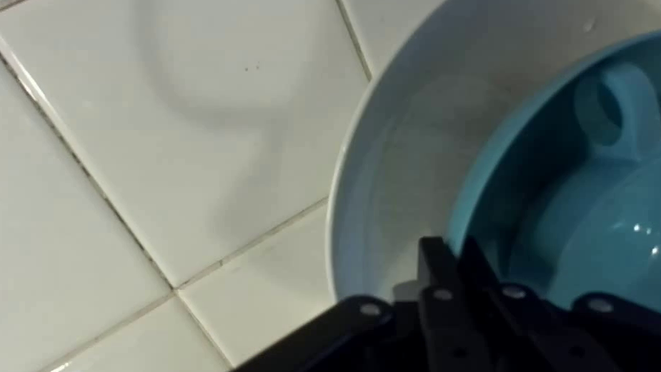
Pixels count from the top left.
<question>Looking at this photo, what's the depth of pixel (196, 168)?</question>
<answer>approximately 20.1 centimeters</answer>
<question>From this vantage point, how far off is pixel (411, 141)?</question>
<answer>approximately 22.1 centimeters</answer>
<question>Now find how far pixel (201, 182) is from pixel (196, 168).</question>
<answer>approximately 0.6 centimeters</answer>
